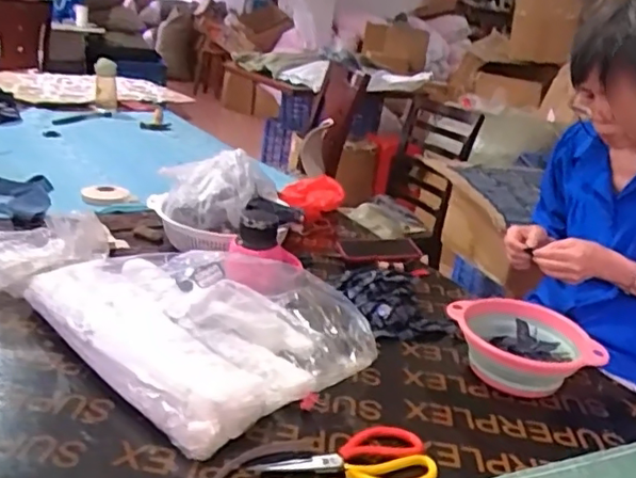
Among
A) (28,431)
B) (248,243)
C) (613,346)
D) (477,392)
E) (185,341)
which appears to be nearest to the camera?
(28,431)

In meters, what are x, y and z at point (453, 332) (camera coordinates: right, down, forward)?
(0.225, 0.155, 1.070)

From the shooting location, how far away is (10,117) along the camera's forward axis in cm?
193.7

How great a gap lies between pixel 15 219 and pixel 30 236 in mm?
295

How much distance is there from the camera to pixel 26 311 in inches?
37.99

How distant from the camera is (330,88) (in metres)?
2.69

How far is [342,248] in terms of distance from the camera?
1308 millimetres

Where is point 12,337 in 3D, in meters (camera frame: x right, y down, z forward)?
(-0.434, 0.140, 0.912)

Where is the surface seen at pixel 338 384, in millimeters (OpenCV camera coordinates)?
(27, 197, 868)

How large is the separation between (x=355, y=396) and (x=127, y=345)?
0.31 meters

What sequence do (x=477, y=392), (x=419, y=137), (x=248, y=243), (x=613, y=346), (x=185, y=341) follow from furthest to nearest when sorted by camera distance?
(x=419, y=137), (x=613, y=346), (x=248, y=243), (x=477, y=392), (x=185, y=341)

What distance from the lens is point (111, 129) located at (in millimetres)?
2124

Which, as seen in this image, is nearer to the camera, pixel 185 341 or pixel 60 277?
pixel 185 341

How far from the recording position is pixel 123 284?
3.042 ft

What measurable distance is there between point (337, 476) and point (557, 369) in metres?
0.36

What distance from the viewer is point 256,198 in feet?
3.87

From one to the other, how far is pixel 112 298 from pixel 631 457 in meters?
0.72

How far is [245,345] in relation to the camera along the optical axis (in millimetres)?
865

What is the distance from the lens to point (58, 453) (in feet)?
2.26

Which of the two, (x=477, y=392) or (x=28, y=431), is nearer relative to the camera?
(x=28, y=431)

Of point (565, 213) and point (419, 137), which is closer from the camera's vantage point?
point (565, 213)

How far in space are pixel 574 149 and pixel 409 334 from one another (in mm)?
527

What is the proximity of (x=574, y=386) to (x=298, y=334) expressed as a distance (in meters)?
0.41
